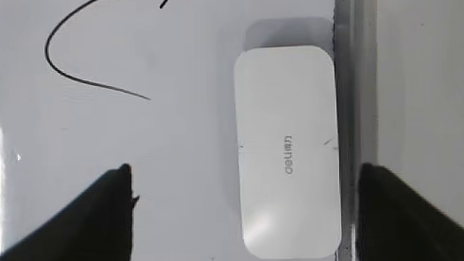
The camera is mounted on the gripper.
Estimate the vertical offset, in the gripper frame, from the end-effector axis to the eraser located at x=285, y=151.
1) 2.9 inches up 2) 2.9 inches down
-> 2)
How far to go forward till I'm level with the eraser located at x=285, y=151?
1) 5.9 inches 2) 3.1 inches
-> 1)
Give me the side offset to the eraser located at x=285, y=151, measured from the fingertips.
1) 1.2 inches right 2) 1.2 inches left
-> 1)
